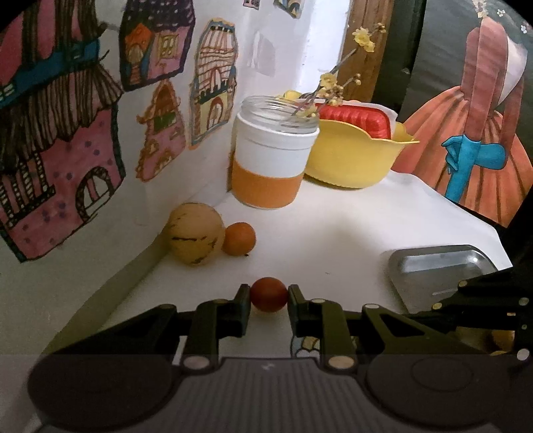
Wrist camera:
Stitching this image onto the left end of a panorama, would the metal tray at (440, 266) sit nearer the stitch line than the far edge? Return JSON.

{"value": "yes"}

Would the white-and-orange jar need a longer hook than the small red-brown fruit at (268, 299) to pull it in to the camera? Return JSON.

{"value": "yes"}

